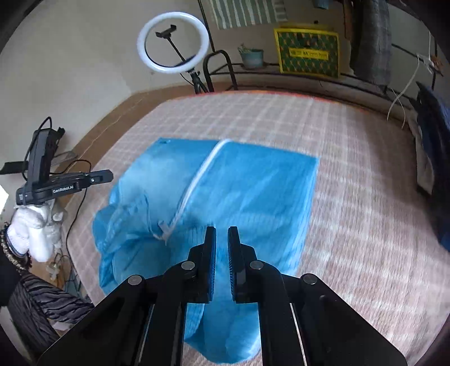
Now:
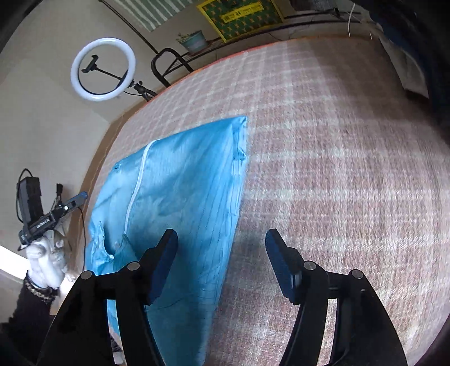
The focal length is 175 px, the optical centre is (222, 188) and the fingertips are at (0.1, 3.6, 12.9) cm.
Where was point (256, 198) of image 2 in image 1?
[313, 223]
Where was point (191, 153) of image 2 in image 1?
[279, 170]
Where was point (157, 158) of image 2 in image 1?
[232, 156]
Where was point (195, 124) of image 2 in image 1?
[263, 143]
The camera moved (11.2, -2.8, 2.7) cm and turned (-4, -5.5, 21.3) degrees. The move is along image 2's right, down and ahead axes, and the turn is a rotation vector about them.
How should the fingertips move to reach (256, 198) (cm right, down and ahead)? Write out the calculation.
Match in image 1: (313, 223)
Lens distortion: too large to triangulate
Depth by eye ≈ 16.3 cm
Right of the camera = (x - centre x) * depth / focal length = (256 - 222) * 16.3 / 175 = 3.2 cm
Down from the camera = (y - centre y) * depth / focal length = (198 - 188) * 16.3 / 175 = 0.9 cm
From the fingertips = (right, down, depth) - fingertips = (3.2, 0.9, 16.3) - (0.1, 3.6, 12.9) = (3.1, -2.7, 3.4) cm
Would closing now pinch that exact spot? no
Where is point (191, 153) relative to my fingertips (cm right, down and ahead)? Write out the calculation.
Match in image 1: (279, 170)
Lens distortion: small
With the camera's turn undone = (279, 170) rotated by (4, 5.5, -21.3) degrees = (285, 133)
Parallax in x = 285 - 191 = 94 px
Pixels from centre = 285 - 222 = 63 px
Depth = (focal length * move right - pixels from centre * move ahead) / parallax = (175 * 11.2 - 63 * 2.7) / 94 = (1960 - 170.1) / 94 = 1789.9 / 94 = 19.0 cm
Right of the camera = (x - centre x) * depth / focal length = (191 - 222) * 19.0 / 175 = -3.4 cm
Down from the camera = (y - centre y) * depth / focal length = (153 - 188) * 19.0 / 175 = -3.8 cm
From the fingertips = (right, down, depth) - fingertips = (-3.4, -3.8, 19.0) - (0.1, 3.6, 12.9) = (-3.5, -7.4, 6.1) cm
Would closing now pinch that exact spot? no
